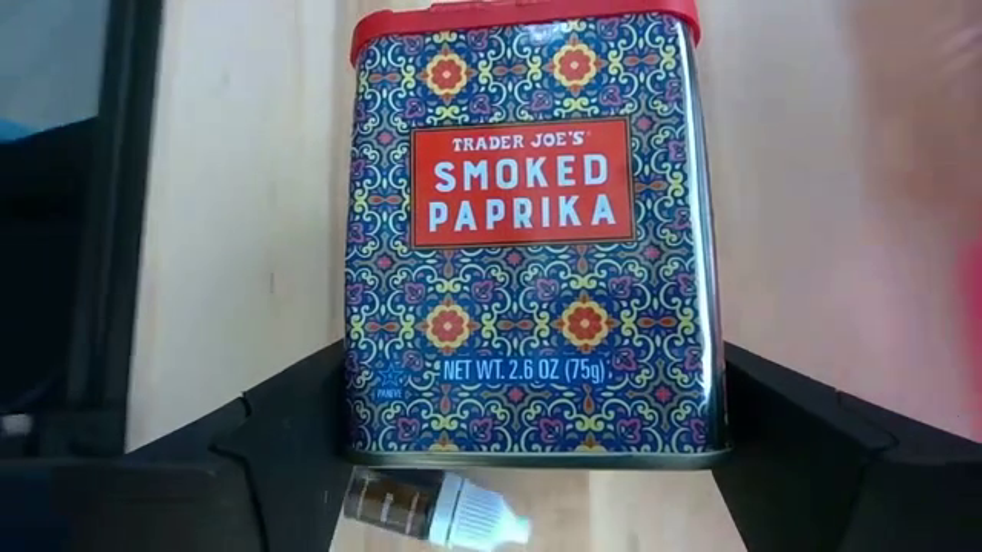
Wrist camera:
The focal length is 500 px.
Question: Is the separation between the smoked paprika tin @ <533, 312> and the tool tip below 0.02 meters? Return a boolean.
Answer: false

